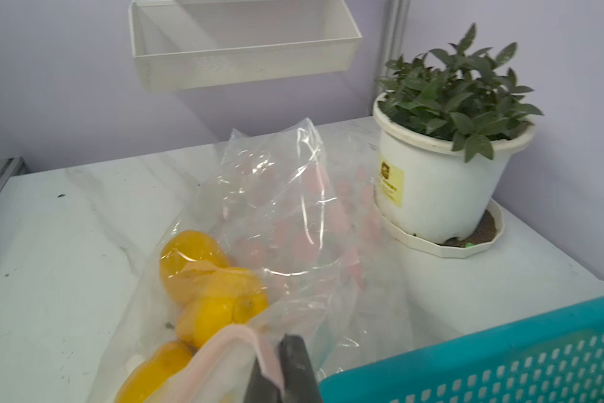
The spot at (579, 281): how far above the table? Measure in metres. 0.000
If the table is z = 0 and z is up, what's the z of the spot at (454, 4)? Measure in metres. 0.216
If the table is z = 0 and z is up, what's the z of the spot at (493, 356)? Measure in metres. 0.101
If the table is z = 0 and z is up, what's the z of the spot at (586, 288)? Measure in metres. 0.000
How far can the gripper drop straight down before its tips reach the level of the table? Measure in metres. 0.200
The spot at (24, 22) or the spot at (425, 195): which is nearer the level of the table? spot at (425, 195)
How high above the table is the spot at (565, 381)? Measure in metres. 0.056
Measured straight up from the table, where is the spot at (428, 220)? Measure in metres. 0.040
